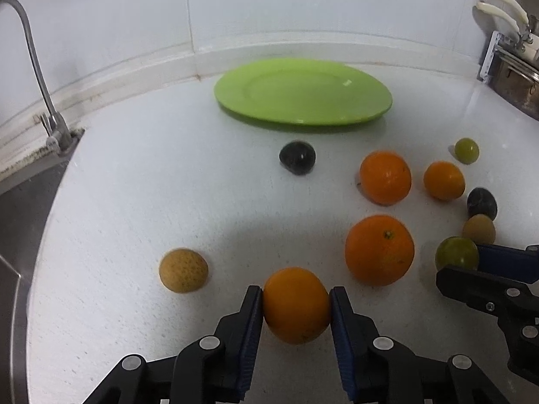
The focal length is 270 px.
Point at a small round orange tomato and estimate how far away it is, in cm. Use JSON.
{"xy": [444, 180], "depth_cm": 18.4}
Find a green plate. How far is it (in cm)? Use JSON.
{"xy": [276, 90], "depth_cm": 30.6}
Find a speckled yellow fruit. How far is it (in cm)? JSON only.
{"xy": [182, 267], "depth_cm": 12.9}
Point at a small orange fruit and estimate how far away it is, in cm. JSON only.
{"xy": [379, 246], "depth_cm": 13.2}
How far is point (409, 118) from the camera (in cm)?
29.4
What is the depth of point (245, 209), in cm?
18.5
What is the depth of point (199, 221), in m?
0.176
